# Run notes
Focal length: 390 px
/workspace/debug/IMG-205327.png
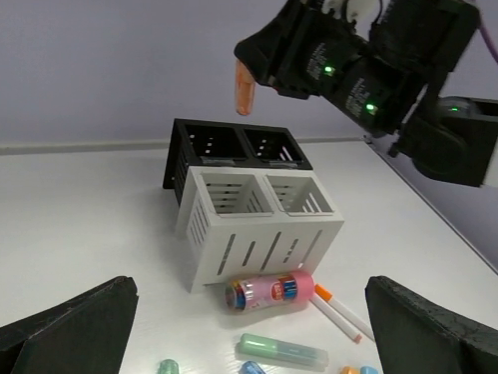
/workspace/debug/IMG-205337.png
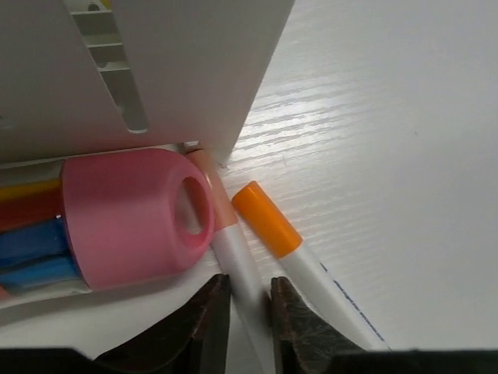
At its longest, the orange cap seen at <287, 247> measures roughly 3 centimetres.
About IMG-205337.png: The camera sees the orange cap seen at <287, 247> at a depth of 15 centimetres.
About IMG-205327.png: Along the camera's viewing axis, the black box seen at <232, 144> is 59 centimetres out.
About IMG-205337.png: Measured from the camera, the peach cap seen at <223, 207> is 15 centimetres away.
